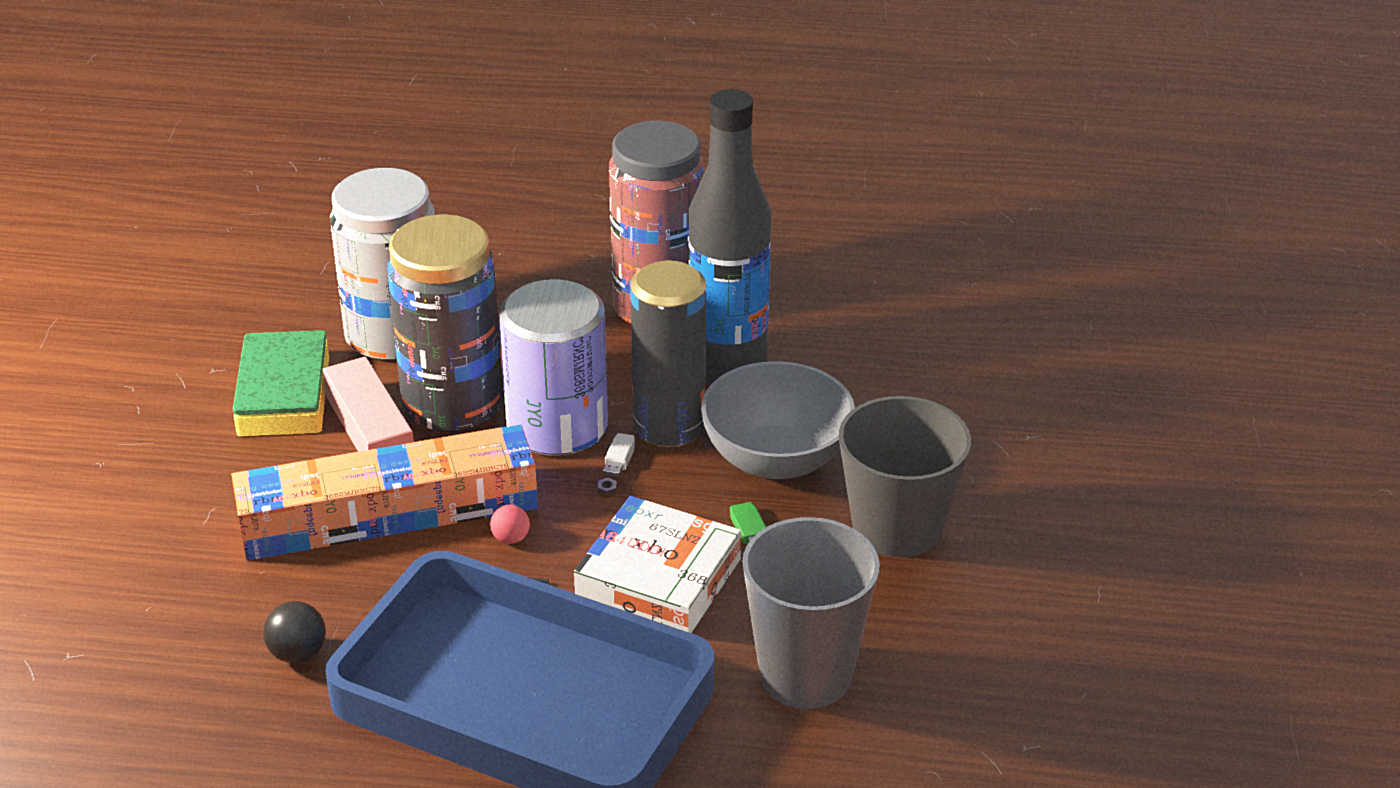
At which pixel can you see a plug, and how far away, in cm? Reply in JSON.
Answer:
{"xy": [746, 520], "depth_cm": 148.3}

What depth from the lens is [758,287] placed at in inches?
61.75

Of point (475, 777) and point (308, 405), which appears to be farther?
point (308, 405)

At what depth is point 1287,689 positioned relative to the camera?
136.7cm

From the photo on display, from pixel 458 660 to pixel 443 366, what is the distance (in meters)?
0.242

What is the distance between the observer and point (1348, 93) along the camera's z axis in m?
1.964

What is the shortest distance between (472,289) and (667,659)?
30.5cm

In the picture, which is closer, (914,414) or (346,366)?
(914,414)

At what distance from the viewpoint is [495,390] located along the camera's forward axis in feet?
5.142

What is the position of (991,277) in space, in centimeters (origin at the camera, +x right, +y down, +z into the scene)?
(23.6, -9.4, 172.9)

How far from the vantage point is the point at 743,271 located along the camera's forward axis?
5.089 feet

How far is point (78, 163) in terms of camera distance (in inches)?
73.32

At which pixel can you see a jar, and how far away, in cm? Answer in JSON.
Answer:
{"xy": [445, 322], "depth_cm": 150.3}

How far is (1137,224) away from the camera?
5.877 ft

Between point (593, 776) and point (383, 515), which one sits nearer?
point (593, 776)

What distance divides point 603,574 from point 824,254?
1.473 feet

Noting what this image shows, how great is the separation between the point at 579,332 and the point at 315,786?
1.212ft

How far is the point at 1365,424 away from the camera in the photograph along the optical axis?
62.24 inches

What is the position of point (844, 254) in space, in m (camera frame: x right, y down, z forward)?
(0.119, -0.115, 1.755)
